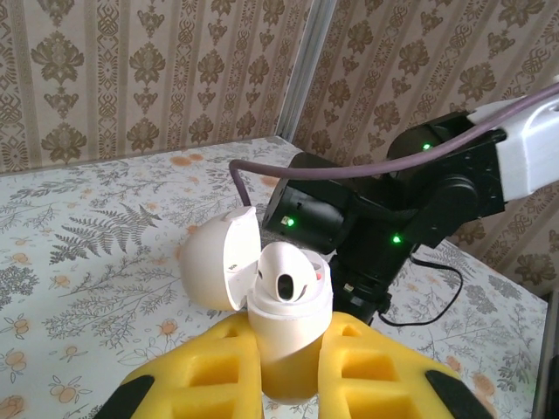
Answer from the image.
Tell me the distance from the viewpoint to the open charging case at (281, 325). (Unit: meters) 0.074 m.
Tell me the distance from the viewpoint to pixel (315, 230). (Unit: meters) 0.260 m.
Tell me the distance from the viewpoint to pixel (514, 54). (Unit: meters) 0.615 m.
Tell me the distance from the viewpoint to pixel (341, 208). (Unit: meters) 0.262 m.
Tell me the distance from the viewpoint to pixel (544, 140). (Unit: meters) 0.217 m.
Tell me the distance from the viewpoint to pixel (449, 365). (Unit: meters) 0.436 m.
